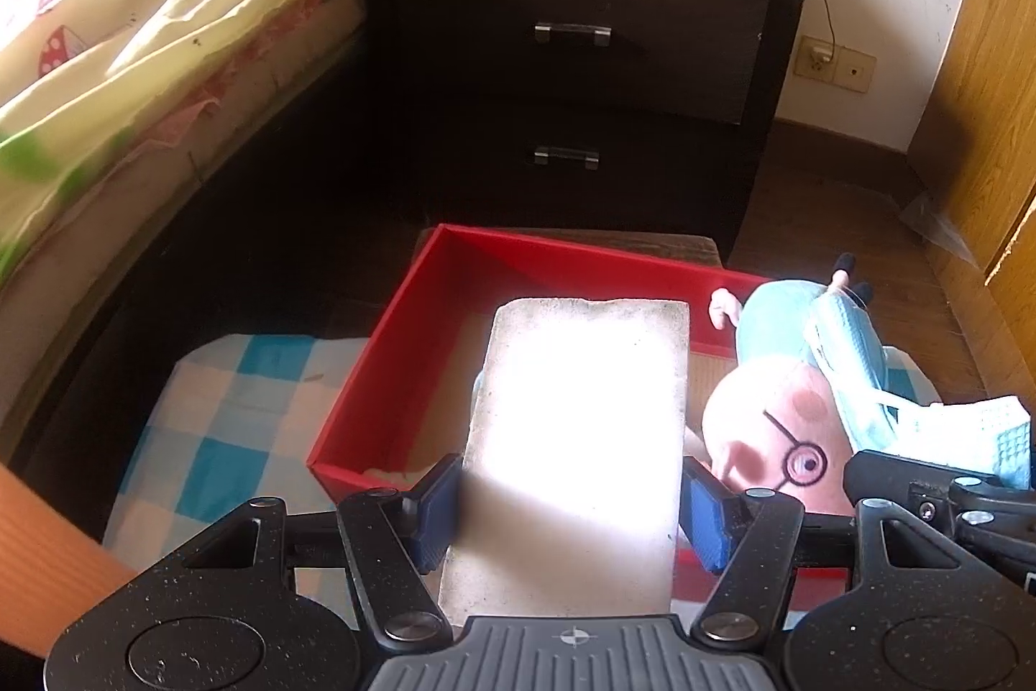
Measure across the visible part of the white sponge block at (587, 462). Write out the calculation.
Physical span ≈ 5.5 cm
Edges: (464, 452), (682, 471)
Apparent span = √((682 - 464)² + (471 - 452)²) = 219 px
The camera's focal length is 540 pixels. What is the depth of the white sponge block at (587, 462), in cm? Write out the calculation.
Distance = focal length × physical span / apparent span = 540 × 5.5 / 219 = 13.6 cm
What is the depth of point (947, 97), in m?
0.804
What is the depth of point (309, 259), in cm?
58.9
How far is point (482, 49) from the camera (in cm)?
60.8
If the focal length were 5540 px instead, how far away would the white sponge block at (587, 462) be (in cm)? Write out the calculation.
Distance = focal length × physical span / apparent span = 5540 × 5.5 / 219 = 139.1 cm
